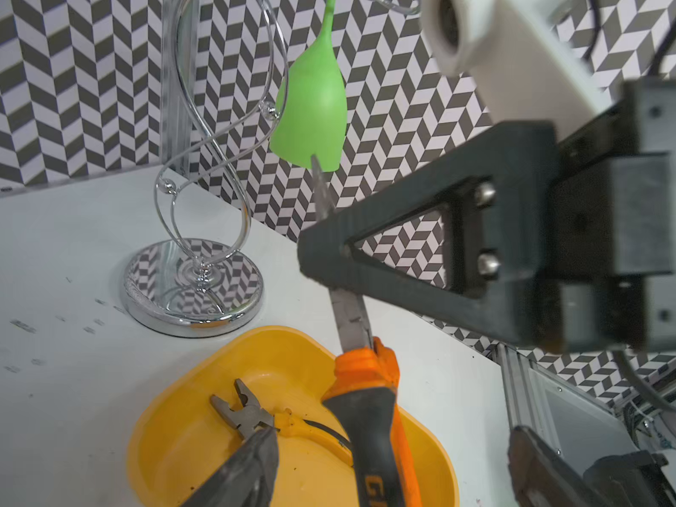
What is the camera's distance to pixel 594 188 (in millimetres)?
66

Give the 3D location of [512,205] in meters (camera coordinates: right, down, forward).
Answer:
(0.053, -0.013, 0.080)

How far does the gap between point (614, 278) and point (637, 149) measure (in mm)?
29

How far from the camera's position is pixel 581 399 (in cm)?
48.5

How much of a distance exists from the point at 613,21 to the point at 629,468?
456mm

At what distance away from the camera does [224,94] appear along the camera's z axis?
52.7cm

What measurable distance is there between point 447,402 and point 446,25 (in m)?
0.41

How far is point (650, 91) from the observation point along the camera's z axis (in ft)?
0.20

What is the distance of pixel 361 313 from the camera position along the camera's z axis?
10.5 centimetres

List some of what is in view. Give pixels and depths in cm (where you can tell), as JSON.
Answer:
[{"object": "green glass", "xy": [312, 108]}, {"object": "chrome stand", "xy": [192, 284], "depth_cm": 36.8}]

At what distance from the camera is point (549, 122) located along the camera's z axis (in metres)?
0.08

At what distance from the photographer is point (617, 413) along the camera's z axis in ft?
1.59

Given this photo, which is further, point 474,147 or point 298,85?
point 298,85

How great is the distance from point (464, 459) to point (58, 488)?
378 mm

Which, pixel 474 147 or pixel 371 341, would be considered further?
pixel 371 341

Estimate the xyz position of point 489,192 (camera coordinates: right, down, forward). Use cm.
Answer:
(4.7, -1.7, 8.4)

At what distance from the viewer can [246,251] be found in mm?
477

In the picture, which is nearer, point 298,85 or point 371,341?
point 371,341
